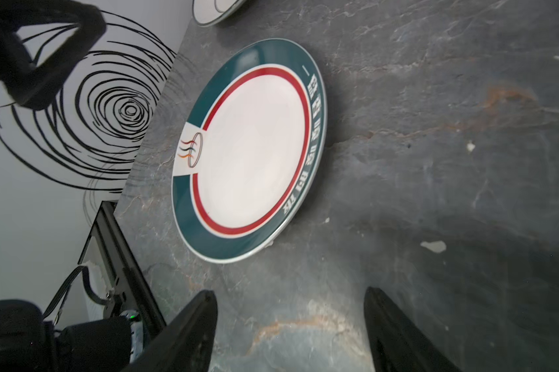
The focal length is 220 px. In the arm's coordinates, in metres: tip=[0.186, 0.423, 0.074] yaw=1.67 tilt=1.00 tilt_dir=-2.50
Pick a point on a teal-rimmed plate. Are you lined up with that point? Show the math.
Teal-rimmed plate: pixel (250, 149)
Spot straight below the gripper: (347, 285)
Error right in the image ≈ -0.085 m
Error up in the image ≈ 0.110 m
Image right, in the arm's axes = (cos(yaw), sin(yaw)) = (cos(1.67), sin(1.67)) = (-0.099, 0.995)
Image up, in the arm's axes = (-sin(yaw), cos(yaw)) = (-0.995, -0.099)
Move = error right · image right + error up · image up = -0.085 · (-0.099, 0.995) + 0.110 · (-0.995, -0.099) = (-0.101, -0.095) m
New position = tip + move = (0.186, 0.423) + (-0.101, -0.095) = (0.085, 0.328) m
Length of the move = √((-0.101)² + (-0.095)²) = 0.139 m
Lined up (within 0.02 m)? 0.139 ≥ 0.02, so no
